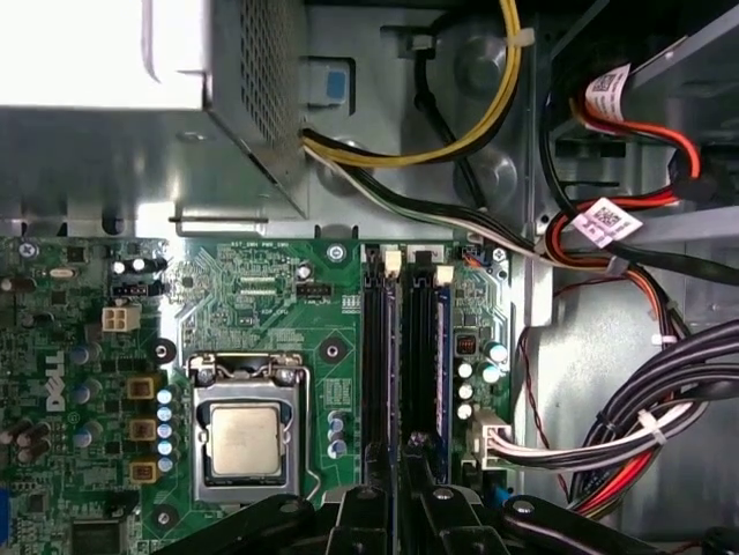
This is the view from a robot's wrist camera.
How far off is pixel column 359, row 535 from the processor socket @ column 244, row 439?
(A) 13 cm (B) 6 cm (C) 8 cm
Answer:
A
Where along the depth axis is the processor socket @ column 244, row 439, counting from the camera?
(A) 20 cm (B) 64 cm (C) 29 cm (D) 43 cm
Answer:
A
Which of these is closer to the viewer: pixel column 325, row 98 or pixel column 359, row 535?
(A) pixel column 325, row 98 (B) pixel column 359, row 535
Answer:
B
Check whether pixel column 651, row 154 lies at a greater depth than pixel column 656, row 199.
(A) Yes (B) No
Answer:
A
